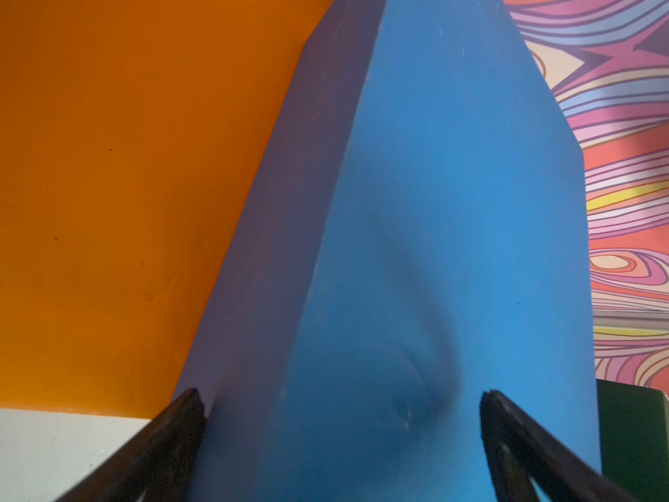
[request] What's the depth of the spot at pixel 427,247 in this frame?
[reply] 10.4 centimetres
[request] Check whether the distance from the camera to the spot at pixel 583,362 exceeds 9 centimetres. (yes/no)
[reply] yes
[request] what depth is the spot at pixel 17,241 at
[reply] 12.7 centimetres
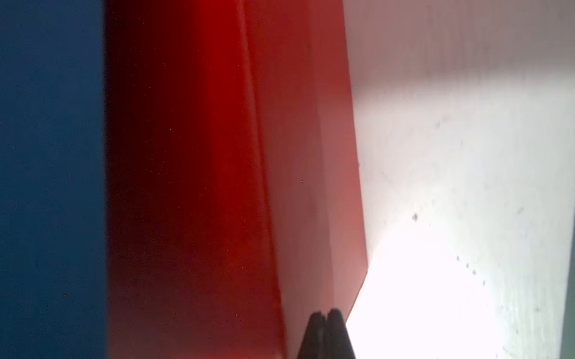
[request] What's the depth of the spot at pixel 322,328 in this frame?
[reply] 8.7 centimetres
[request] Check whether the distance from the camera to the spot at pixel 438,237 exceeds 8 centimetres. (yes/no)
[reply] yes
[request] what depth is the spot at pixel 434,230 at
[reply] 17.9 centimetres
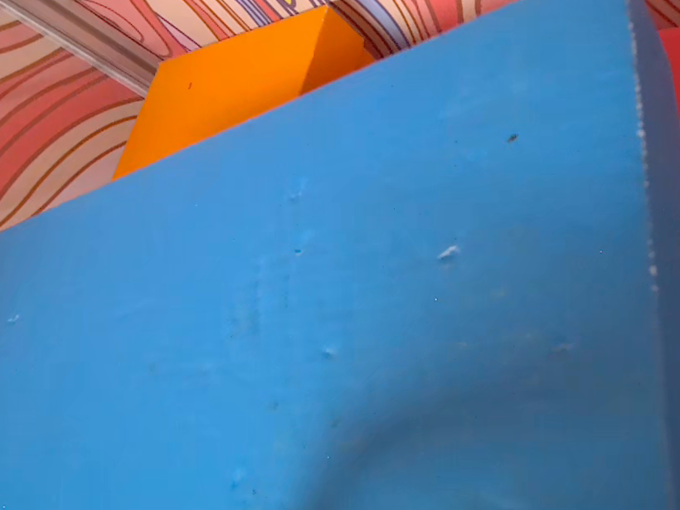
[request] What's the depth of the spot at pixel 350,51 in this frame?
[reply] 46.4 centimetres
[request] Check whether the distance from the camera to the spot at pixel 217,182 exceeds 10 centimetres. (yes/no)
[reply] yes
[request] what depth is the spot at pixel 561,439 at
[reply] 8.9 centimetres
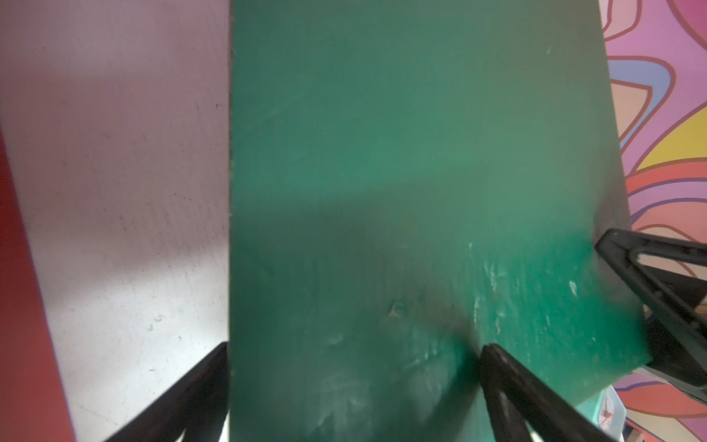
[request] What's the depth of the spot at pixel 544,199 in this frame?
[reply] 13.2 centimetres
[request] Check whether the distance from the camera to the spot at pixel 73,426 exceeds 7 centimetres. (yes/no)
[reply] yes
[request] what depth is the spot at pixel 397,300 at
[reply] 8.8 centimetres
